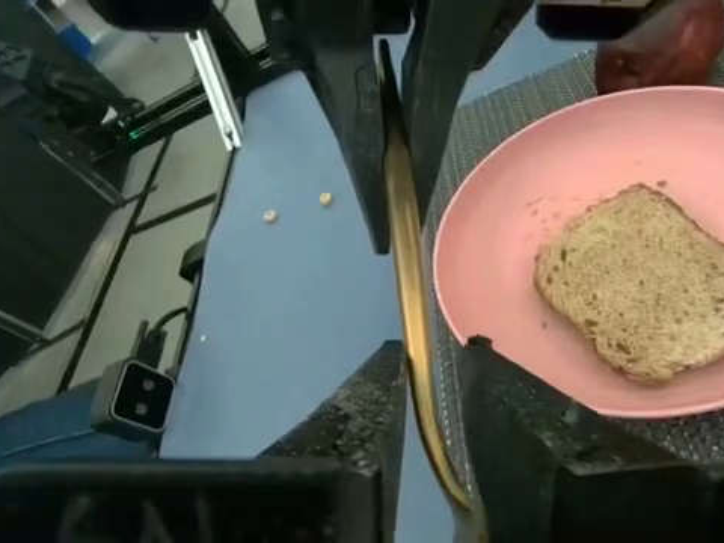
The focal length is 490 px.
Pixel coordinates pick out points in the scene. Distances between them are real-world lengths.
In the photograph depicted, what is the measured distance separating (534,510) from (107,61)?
4.410m

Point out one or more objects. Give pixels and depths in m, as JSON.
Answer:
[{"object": "brown toast slice", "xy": [659, 284], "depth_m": 0.223}]

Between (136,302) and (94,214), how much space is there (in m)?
0.747

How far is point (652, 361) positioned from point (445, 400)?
4.06 inches

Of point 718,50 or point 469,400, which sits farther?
point 718,50

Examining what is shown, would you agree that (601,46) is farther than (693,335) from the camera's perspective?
Yes

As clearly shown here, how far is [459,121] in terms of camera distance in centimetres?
38.3

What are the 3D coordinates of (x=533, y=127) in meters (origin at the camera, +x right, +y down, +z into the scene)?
(0.106, -0.089, 0.297)

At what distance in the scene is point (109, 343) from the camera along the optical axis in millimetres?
1936

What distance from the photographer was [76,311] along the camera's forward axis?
219.5 cm

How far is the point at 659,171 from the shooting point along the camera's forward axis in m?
0.266

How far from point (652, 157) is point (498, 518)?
10.35 inches

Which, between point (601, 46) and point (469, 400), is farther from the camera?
point (601, 46)

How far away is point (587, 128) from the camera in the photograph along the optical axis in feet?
0.953

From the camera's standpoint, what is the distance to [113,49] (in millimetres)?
3710

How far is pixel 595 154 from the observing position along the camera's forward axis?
29.0 centimetres

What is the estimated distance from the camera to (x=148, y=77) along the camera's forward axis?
350.7cm

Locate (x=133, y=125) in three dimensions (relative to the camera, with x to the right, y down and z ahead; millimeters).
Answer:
(-316, -201, 686)
